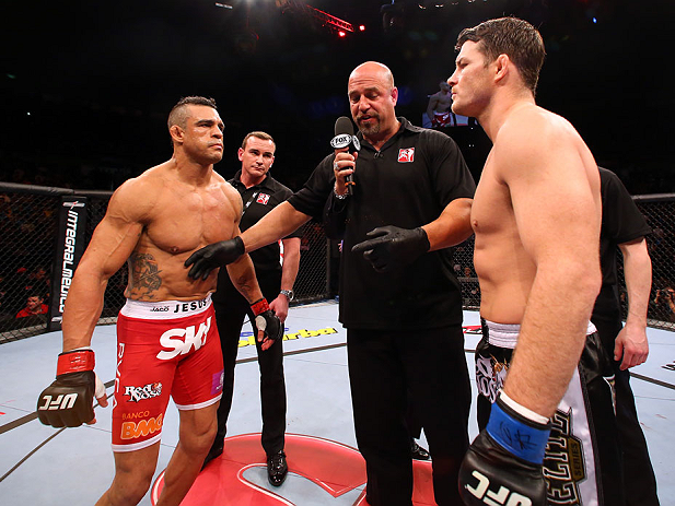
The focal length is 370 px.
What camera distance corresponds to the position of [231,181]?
8.83ft

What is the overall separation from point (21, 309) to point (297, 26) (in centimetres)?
884

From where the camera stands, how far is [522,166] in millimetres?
781

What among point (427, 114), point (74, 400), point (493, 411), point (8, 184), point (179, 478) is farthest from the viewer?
point (427, 114)

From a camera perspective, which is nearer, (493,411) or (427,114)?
(493,411)

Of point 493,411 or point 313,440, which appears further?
point 313,440

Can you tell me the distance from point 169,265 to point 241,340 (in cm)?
310

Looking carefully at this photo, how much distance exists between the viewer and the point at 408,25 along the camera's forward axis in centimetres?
932

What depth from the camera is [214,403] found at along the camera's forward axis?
5.43ft

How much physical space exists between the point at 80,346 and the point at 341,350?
122 inches

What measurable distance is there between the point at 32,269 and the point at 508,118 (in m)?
6.93

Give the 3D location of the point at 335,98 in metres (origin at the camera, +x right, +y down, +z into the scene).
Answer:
(-0.07, -5.58, 13.24)

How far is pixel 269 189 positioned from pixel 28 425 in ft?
7.39

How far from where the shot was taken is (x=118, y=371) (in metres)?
1.45

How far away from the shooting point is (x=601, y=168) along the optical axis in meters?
1.63

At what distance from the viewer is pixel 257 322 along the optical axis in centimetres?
196

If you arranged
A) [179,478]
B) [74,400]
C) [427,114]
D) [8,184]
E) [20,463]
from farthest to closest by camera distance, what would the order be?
[427,114] → [8,184] → [20,463] → [179,478] → [74,400]

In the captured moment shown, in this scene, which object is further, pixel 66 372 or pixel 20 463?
pixel 20 463

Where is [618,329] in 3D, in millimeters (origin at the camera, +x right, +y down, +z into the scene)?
(1333, 364, 1701)

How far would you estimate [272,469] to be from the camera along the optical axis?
6.46 ft

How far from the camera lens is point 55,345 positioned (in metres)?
4.15

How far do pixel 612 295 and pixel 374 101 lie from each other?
1425 millimetres

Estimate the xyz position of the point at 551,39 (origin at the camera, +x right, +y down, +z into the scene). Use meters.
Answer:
(5.21, -5.18, 8.76)
